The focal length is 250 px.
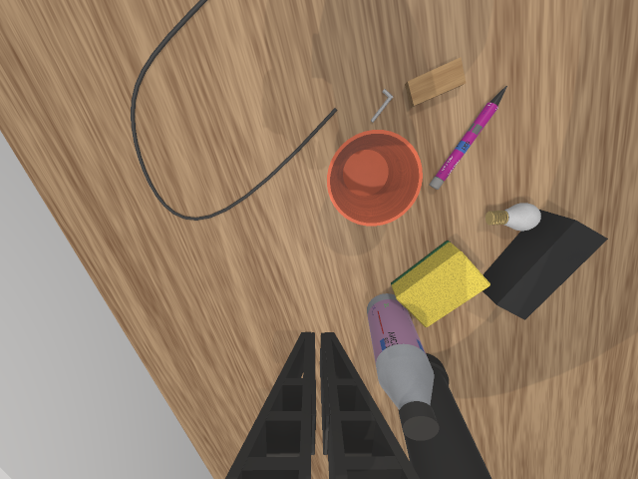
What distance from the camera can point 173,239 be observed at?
1.161 ft

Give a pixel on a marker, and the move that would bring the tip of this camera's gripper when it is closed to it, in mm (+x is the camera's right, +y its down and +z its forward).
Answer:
(467, 140), offset (163, -154, 168)

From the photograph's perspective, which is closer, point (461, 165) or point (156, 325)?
point (461, 165)

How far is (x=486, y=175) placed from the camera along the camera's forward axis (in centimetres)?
29.4

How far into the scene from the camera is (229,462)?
51.8 cm

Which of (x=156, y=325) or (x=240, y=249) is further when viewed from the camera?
(x=156, y=325)

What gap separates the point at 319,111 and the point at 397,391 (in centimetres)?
30.2

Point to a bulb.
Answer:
(515, 217)

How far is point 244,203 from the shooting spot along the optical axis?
32.8cm

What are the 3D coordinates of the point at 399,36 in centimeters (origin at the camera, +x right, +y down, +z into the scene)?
(8.2, -20.8, 25.6)

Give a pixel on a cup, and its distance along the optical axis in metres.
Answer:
[374,178], 0.301 metres

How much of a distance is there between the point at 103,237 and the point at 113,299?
108 millimetres

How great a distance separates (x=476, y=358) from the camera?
38.2 centimetres

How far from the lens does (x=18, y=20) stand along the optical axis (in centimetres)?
27.8

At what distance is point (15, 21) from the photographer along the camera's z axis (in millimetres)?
278

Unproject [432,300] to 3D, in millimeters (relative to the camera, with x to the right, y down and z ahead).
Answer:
(141, 76, 310)

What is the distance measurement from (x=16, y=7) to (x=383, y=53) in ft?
1.327

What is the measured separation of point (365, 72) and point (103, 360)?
613mm

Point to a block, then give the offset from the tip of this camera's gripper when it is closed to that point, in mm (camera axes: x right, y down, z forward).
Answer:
(436, 82), offset (121, -207, 151)

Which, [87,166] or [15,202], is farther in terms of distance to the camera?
[15,202]

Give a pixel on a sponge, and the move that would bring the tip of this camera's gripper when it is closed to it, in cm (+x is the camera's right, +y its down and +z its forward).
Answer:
(439, 283), offset (14.6, 0.8, 19.7)

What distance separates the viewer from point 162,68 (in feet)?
0.927

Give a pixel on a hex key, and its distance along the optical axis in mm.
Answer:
(383, 106), 275 mm
